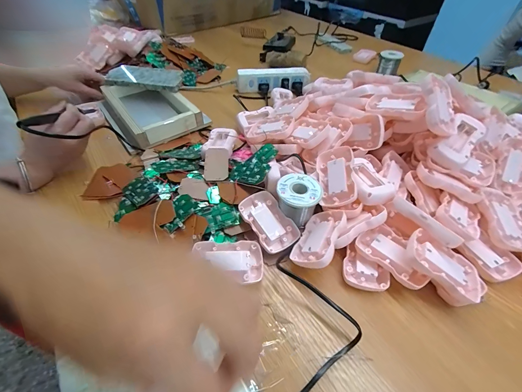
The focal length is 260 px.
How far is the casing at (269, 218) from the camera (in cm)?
36.1
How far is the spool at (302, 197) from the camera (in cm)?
36.7
